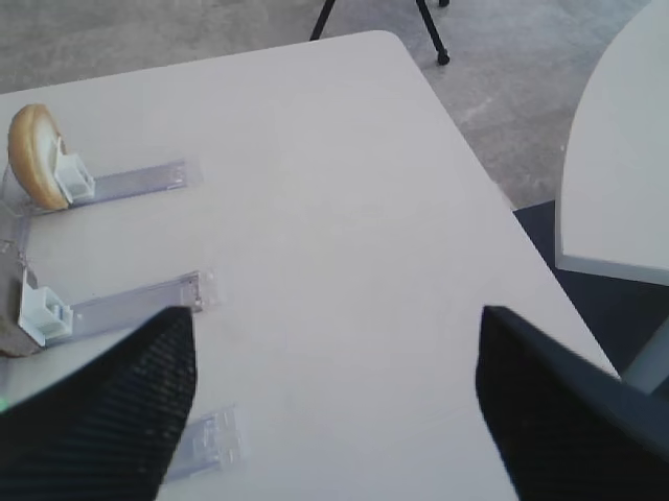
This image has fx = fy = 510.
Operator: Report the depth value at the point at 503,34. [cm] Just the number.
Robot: 207.1
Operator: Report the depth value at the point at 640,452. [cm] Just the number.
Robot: 6.2
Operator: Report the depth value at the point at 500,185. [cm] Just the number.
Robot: 153.9
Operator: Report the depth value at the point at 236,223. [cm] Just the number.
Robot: 47.4
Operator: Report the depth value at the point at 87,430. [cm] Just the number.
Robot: 7.3
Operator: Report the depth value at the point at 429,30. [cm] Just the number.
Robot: 191.5
